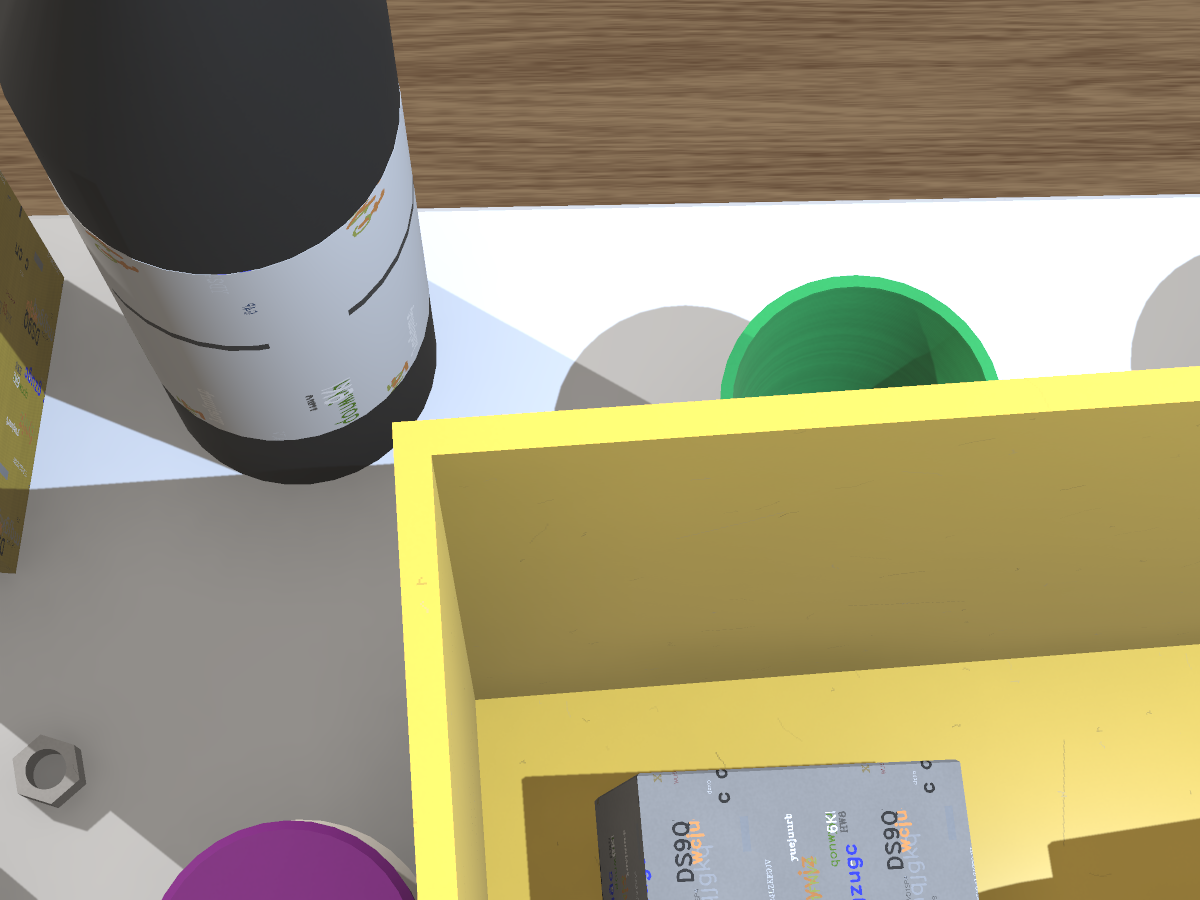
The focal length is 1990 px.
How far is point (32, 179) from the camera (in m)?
1.56
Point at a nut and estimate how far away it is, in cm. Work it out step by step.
Position in the image: (30, 761)
Edges: (13, 759), (85, 782)
Span in the image = √((85 − 13)² + (782 − 759)²) = 76 px
True span ≈ 2.0 cm
Distance = focal length × true span / span in the image = 1990 × 2.0 / 76 = 52.4 cm
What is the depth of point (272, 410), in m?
0.49
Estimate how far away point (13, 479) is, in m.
0.53
